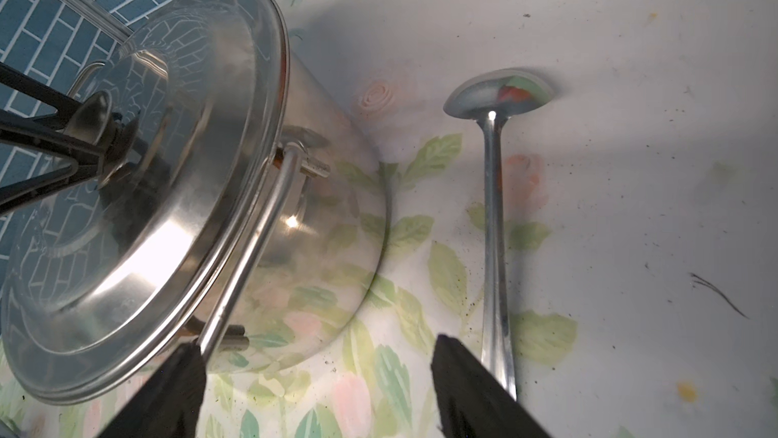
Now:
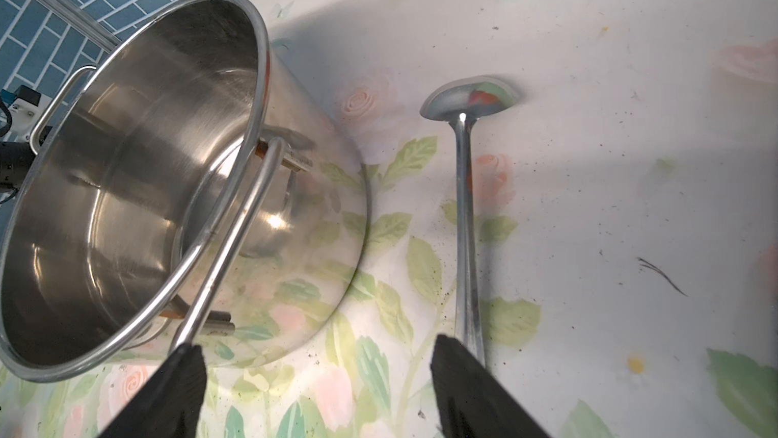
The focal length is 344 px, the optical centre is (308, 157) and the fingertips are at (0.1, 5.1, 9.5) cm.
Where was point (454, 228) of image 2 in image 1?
[481, 234]
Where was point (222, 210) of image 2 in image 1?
[236, 223]
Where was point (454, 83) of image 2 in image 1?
[481, 77]
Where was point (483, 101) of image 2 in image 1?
[514, 98]
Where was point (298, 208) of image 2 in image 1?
[312, 210]
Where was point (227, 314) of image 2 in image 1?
[241, 328]
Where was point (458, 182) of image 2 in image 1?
[487, 186]
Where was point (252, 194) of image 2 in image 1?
[269, 208]
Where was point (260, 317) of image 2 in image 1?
[274, 324]
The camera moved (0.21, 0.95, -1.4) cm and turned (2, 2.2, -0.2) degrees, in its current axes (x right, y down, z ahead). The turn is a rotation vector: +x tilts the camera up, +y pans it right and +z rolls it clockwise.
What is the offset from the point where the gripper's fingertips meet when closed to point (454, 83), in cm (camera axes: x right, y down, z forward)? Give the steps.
Match in image 1: (481, 77)
Lens distortion: small
Without the rotation = (481, 77) rotated by (-2, -2.2, 0.2) degrees = (464, 91)
Shift in x = 464 - 454 = 10 px
Pixels from centre = 464 - 308 = 156 px
Depth = (focal length * move right - pixels from centre * move ahead) / shift = (344 * 0.21 - 156 * (-1.4)) / 10 = (72.24 - (-218.4)) / 10 = 290.64 / 10 = 29.1 cm
Right of the camera ≈ 12.4 cm
Down from the camera ≈ -5.8 cm
Offset = (right, down, depth) - fingertips = (12.4, -5.8, 29.1) - (0.1, 5.1, 9.5) = (12.3, -10.9, 19.6) cm
Between the fingers? no
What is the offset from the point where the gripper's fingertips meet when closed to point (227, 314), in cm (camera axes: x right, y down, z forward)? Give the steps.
Match in image 1: (241, 328)
Lens distortion: small
Without the rotation = (241, 328) rotated by (-2, -2.2, 0.2) degrees = (225, 345)
Shift in y = 345 - 314 = 31 px
Pixels from centre = 345 - 157 = 188 px
Depth = (focal length * move down - pixels from centre * move ahead) / shift = (344 * 0.95 - 188 * (-1.4)) / 31 = (326.8 - (-263.2)) / 31 = 590 / 31 = 19.0 cm
Right of the camera ≈ -4.4 cm
Down from the camera ≈ 8.1 cm
Offset = (right, down, depth) - fingertips = (-4.4, 8.1, 19.0) - (0.1, 5.1, 9.5) = (-4.5, 3.0, 9.5) cm
Between the fingers? no
